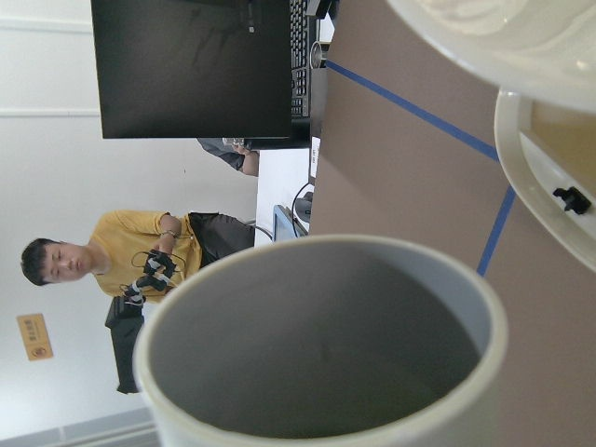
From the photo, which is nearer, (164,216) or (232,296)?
(232,296)

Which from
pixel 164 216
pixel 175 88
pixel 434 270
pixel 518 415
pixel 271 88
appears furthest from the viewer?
pixel 164 216

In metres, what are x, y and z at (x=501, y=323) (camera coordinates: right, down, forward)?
(0.051, 0.025, 0.107)

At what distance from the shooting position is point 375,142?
578 mm

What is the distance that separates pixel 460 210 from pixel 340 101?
302 millimetres

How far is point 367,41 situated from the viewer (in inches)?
22.65

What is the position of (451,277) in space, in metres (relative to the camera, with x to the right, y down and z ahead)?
(0.043, 0.016, 0.123)

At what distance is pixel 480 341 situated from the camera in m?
0.12

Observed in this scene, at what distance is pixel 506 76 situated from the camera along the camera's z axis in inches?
3.26

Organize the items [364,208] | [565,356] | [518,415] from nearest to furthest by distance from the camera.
[565,356] < [518,415] < [364,208]

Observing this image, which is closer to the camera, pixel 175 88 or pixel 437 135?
pixel 437 135

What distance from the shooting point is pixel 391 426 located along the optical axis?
0.249 ft

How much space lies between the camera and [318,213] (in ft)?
2.58

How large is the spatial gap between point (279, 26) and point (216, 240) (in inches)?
53.83

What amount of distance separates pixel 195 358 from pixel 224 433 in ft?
0.14

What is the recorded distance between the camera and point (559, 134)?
0.662ft

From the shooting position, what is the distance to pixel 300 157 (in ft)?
3.67

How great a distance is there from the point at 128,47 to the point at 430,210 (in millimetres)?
507

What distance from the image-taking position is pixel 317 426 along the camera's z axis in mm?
152

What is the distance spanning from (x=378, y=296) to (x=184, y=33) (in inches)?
26.15

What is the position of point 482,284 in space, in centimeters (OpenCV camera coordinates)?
(5.4, 1.8, 12.6)

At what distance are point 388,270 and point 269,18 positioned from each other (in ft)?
2.31
